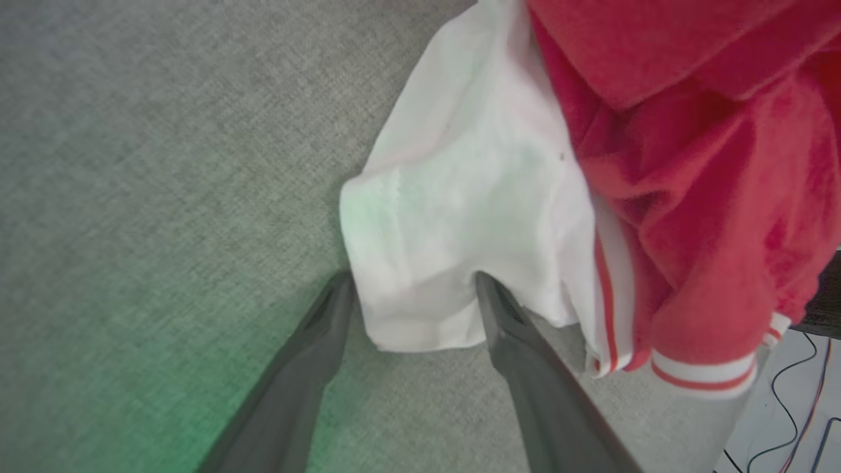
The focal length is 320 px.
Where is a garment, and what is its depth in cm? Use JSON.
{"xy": [465, 201], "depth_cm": 8.7}
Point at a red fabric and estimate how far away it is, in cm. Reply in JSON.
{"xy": [713, 214], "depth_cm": 7.7}
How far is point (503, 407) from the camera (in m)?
0.119
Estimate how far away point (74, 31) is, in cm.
7.2
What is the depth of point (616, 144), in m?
0.088
